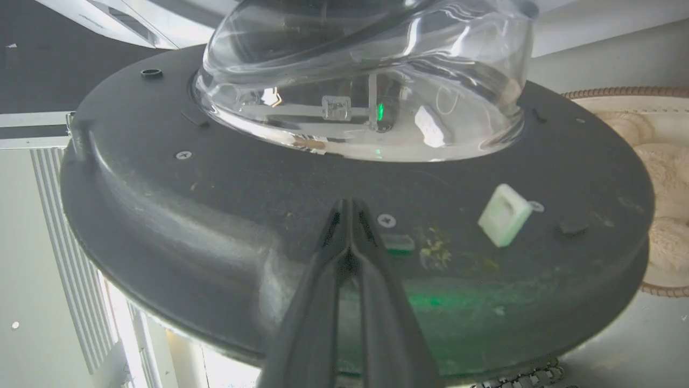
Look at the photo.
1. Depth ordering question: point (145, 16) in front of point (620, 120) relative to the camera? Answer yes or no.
yes
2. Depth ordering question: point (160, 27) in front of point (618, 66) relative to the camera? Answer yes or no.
yes
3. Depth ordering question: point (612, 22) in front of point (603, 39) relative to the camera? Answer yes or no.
yes
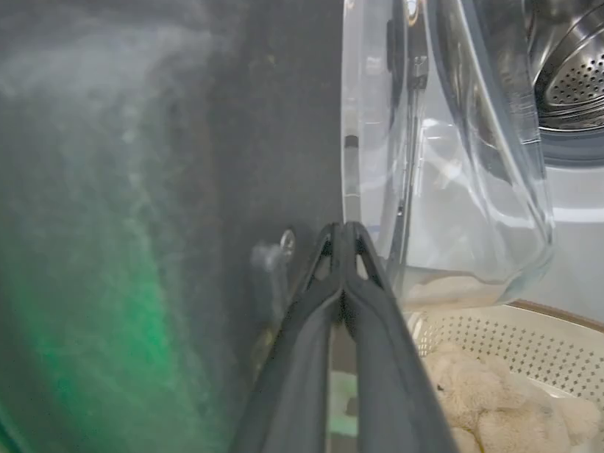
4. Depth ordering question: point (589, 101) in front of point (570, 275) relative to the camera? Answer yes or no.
no
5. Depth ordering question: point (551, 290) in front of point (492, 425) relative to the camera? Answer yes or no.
no
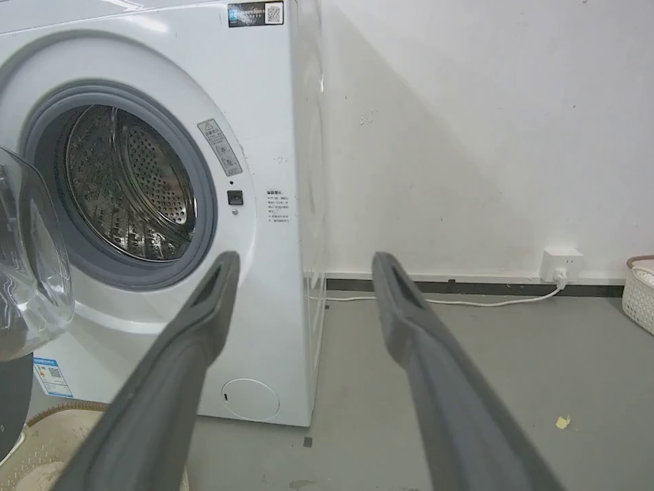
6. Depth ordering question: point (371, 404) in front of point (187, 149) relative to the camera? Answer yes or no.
no
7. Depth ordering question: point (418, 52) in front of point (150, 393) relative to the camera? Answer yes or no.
no
